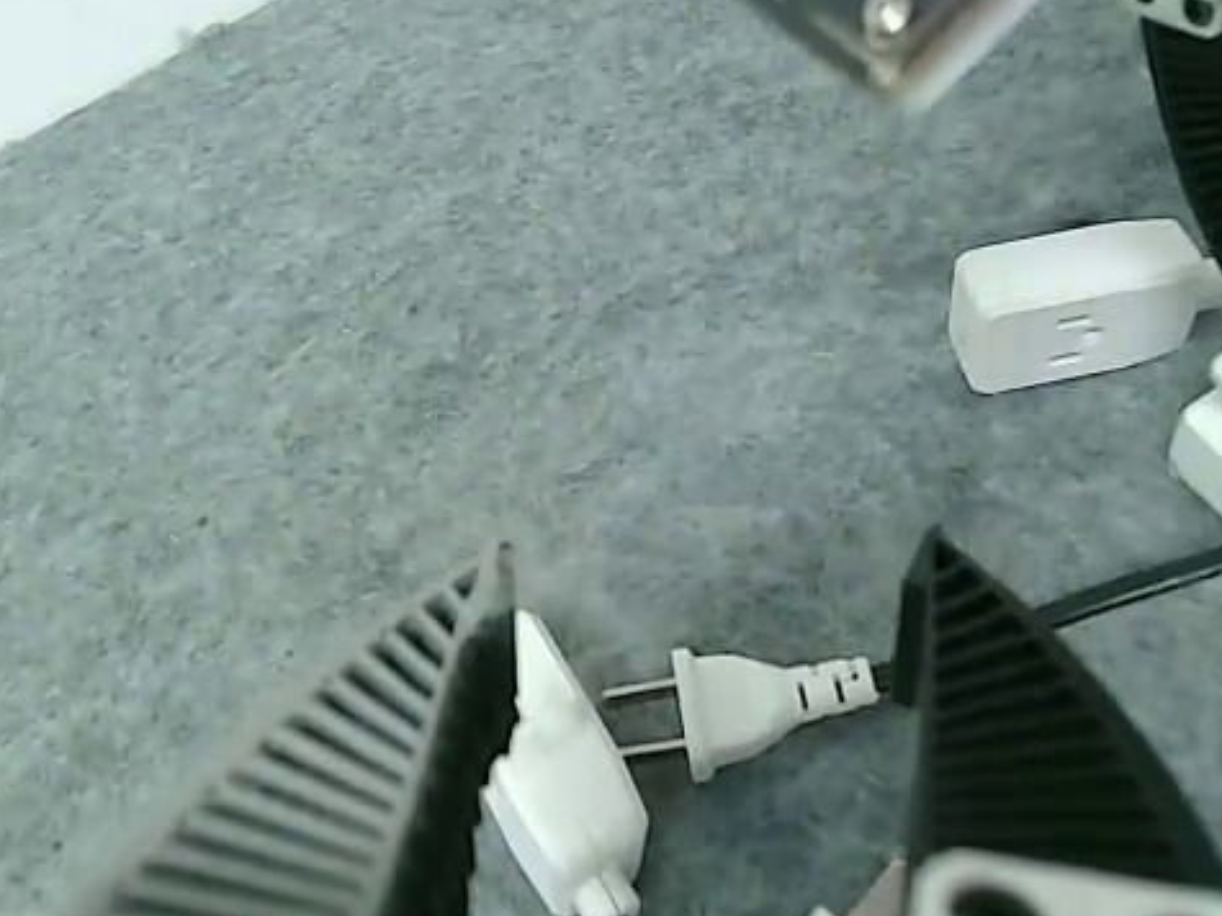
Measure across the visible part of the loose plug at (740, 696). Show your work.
Actual span ~ 1.9 cm
Endpoints: (721, 655), (764, 749)
Apparent span = sqrt((764 - 721)**2 + (749 - 655)**2) = 103 px
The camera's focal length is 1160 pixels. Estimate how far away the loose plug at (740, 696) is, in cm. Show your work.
Distance = focal length * actual span / apparent span = 1160 * 1.9 / 103 = 21.4 cm
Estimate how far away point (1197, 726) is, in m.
0.209
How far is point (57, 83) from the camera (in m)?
0.427
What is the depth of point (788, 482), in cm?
26.0
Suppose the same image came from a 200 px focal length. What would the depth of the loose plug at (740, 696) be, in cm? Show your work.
Distance = focal length * actual span / apparent span = 200 * 1.9 / 103 = 3.7 cm
